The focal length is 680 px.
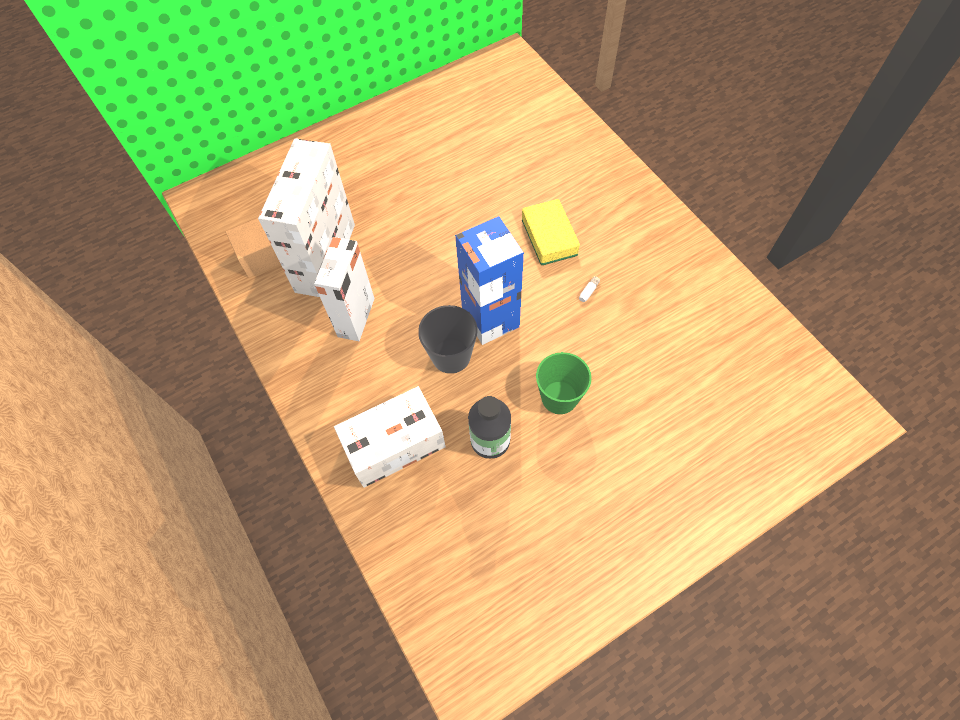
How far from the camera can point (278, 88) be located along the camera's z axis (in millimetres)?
1212

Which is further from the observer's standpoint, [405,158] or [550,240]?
[405,158]

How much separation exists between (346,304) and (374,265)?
182 mm

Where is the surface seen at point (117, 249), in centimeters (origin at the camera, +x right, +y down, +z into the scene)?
(-121.7, -37.1, 227.9)

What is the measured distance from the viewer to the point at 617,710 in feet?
5.34

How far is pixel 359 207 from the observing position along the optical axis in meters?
1.22

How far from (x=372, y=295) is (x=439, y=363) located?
0.608 ft

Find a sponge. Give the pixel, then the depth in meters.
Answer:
(550,232), 1.145 meters

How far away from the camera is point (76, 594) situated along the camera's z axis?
31.51 inches

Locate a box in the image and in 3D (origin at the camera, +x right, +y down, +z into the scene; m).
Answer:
[345, 288], at (-0.195, -0.103, 0.983)

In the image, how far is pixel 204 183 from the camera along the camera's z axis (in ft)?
4.12

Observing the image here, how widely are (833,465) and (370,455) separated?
26.24 inches

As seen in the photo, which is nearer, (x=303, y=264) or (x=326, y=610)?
(x=303, y=264)

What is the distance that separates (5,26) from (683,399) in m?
3.22

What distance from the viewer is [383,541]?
95.3cm

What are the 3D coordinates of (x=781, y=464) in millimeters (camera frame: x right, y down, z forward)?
(439, 152, 989)

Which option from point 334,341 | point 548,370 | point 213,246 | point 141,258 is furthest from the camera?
point 141,258

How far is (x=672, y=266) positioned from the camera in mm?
1148

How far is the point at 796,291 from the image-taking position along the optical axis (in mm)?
2141
